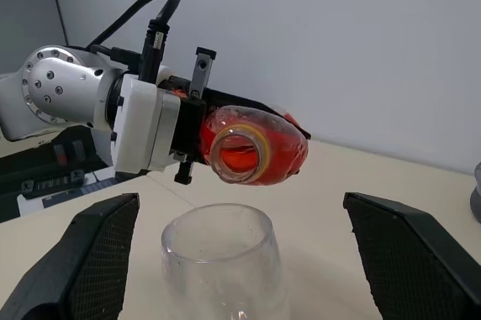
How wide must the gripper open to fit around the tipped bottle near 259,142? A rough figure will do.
Around 2in, I'd say.

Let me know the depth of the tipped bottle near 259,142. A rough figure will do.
The tipped bottle near 259,142 sits about 7in away.

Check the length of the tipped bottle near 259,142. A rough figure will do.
Approximately 3in.

